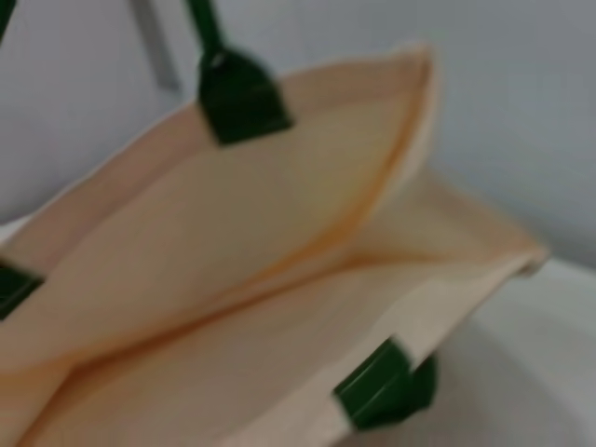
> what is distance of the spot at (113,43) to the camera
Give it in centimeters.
It's roughly 85.6 cm from the lens.
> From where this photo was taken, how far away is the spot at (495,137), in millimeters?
Looks like 494 mm.
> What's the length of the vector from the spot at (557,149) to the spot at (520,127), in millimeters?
Straight line: 35 mm.
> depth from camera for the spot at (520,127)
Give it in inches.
About 18.5 in.
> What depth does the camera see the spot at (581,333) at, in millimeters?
It's about 397 mm away.
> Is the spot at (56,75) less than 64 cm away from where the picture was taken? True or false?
False.
